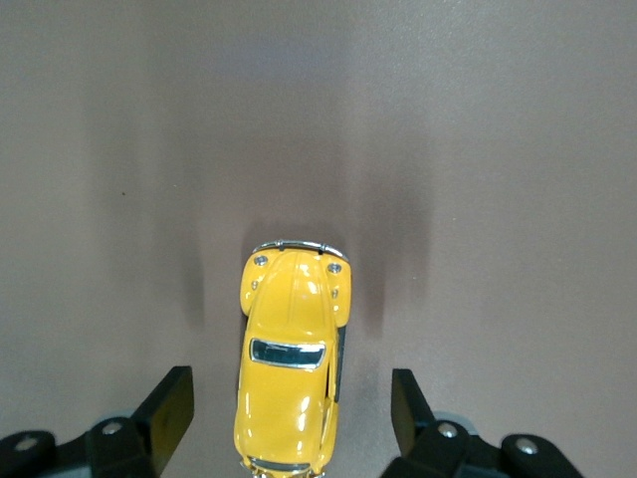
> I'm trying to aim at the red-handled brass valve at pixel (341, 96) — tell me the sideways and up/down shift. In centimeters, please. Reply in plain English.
I can't tell, because I don't see any red-handled brass valve.
